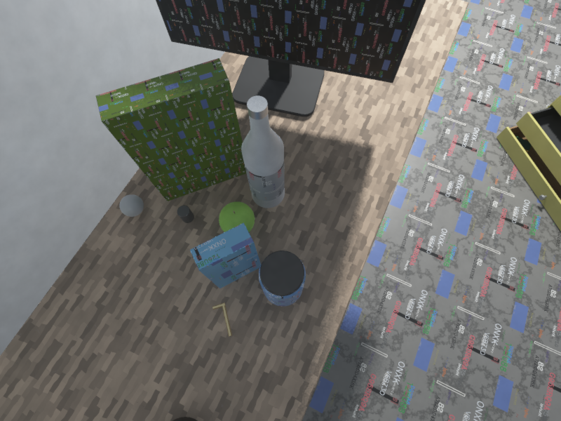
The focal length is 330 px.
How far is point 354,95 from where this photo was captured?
86.2 cm

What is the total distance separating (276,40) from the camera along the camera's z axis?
2.442 ft

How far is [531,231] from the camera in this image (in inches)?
64.80

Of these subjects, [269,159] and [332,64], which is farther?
[332,64]

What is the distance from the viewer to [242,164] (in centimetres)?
73.7

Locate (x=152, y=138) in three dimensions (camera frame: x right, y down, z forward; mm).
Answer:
(-217, -122, 558)

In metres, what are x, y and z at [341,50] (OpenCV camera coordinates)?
(0.135, -0.351, 0.723)

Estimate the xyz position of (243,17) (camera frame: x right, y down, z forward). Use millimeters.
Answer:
(-80, -418, 712)

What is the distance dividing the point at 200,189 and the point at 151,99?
0.952 ft

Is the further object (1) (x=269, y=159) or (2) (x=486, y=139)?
(2) (x=486, y=139)

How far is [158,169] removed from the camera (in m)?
0.639

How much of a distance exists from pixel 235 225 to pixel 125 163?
0.731m

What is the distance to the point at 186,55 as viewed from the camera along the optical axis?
125.7cm

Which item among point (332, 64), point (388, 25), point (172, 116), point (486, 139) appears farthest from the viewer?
point (486, 139)

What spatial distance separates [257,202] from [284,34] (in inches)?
14.75

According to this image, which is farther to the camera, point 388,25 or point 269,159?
point 388,25

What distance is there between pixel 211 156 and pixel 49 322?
463mm

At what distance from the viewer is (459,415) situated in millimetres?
1353

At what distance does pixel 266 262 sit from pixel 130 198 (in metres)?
0.354

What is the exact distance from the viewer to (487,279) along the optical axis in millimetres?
1560

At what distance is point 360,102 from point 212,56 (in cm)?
84.2

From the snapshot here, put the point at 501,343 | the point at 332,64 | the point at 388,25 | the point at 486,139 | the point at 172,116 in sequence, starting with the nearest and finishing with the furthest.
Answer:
1. the point at 172,116
2. the point at 388,25
3. the point at 332,64
4. the point at 501,343
5. the point at 486,139

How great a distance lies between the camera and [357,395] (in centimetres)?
138.7
